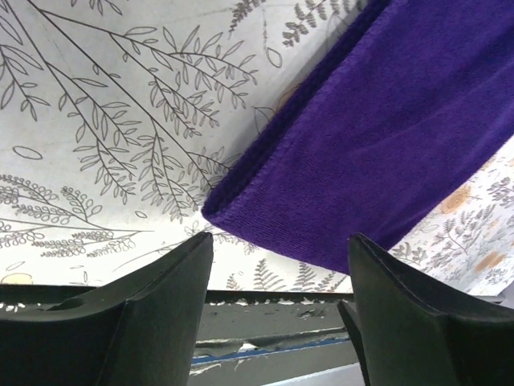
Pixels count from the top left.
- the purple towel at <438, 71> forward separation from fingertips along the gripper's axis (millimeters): 70
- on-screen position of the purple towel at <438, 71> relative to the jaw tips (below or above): above
